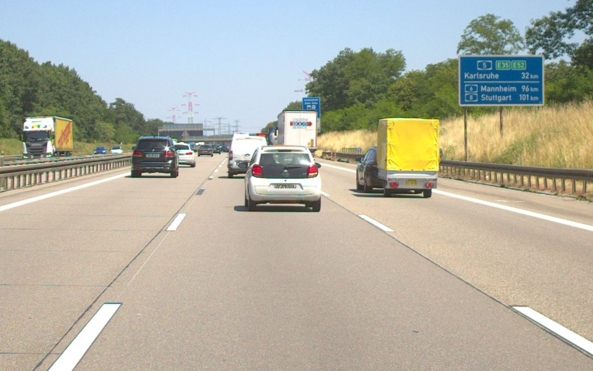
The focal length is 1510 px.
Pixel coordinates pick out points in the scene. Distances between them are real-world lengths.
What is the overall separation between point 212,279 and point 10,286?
2.29 metres

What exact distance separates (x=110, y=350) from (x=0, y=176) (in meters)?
31.7

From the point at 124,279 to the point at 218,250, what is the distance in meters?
4.42

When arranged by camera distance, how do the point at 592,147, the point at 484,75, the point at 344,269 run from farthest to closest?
1. the point at 484,75
2. the point at 592,147
3. the point at 344,269

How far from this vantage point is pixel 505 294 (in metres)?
15.1

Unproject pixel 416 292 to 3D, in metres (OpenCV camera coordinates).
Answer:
(1.19, 1.06, 15.09)

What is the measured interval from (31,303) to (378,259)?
6.32 m

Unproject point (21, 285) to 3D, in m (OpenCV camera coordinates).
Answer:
(-2.75, 1.00, 15.12)

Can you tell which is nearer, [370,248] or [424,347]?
[424,347]

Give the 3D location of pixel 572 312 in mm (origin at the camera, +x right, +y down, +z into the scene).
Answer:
(2430, 1110, 13430)

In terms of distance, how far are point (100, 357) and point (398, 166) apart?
33.9 meters

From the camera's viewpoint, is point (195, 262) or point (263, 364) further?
point (195, 262)

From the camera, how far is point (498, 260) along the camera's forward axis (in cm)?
1937

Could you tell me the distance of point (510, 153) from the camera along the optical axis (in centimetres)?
6886

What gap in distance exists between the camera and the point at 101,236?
22.9 m

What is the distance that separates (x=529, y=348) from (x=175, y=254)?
878 cm

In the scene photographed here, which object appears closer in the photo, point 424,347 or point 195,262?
point 424,347

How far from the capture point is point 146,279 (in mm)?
16052

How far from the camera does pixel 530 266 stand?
18328 millimetres

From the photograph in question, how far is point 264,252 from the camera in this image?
65.9 ft

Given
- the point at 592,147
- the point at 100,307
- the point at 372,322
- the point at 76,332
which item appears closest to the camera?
the point at 76,332

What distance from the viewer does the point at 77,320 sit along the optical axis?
40.6 feet

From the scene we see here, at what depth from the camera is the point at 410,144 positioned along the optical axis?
41766 mm
